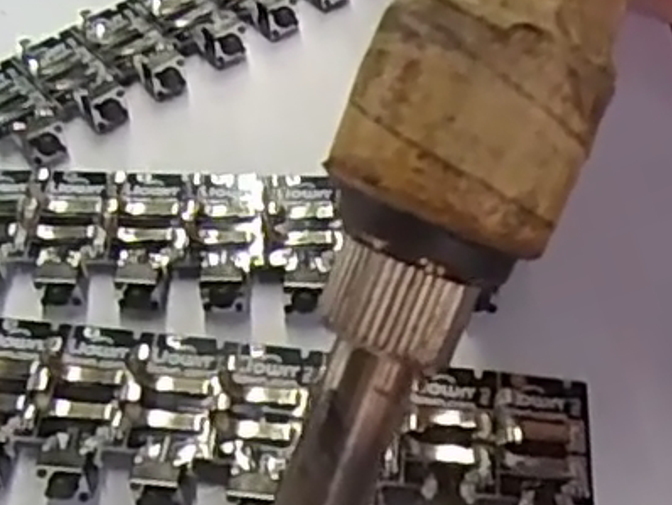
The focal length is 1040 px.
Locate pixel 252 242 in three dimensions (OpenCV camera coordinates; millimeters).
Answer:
(-12, -2, 143)

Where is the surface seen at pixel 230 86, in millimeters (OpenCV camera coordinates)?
(-17, -27, 165)

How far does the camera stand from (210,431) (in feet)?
0.415

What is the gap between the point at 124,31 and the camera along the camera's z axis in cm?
16.7

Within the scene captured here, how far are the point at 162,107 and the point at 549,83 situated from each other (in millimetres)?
91

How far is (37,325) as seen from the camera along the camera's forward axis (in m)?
0.137

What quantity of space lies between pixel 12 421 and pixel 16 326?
1.5 centimetres

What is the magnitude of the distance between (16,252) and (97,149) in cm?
2.2

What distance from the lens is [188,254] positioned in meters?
0.142

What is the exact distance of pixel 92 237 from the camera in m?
0.143

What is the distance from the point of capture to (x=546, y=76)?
8.2cm

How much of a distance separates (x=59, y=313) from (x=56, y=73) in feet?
0.146

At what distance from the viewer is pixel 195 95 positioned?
163 millimetres

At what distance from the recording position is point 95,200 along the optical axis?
0.481 feet

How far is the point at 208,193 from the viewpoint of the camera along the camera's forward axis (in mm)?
149

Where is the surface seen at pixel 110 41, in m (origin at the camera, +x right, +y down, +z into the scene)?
(-0.037, -0.034, 0.166)
